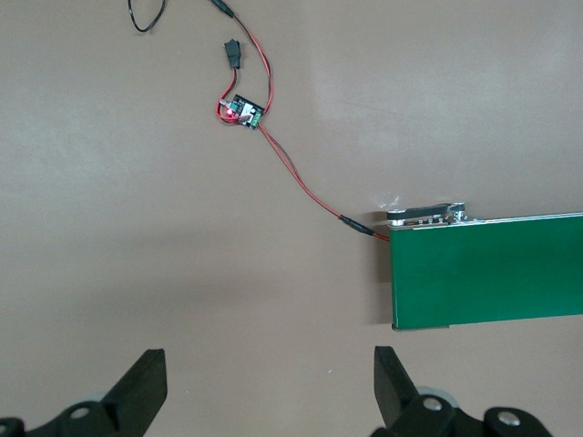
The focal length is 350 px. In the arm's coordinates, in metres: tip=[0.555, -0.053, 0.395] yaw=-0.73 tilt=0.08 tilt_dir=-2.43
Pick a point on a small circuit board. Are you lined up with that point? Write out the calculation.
Small circuit board: at (243, 108)
Where the gripper would land: (290, 219)
Offset right in the picture ≈ -0.066 m
Offset up in the picture ≈ 0.170 m
Picture right, in the arm's axes = (cos(yaw), sin(yaw)) = (cos(-0.73), sin(-0.73)) = (0.745, -0.667)
Picture up, in the arm's axes = (-sin(yaw), cos(yaw)) = (0.667, 0.745)
Move = offset right * picture right + offset up * picture up = -0.066 * (0.745, -0.667) + 0.170 * (0.667, 0.745) = (0.064, 0.171) m
Target = tip + move = (0.555, -0.053) + (0.064, 0.171) = (0.619, 0.118) m
Distance to move = sqrt(0.064^2 + 0.171^2) = 0.183 m
Lined up (within 0.02 m)? 0.183 >= 0.02, so no
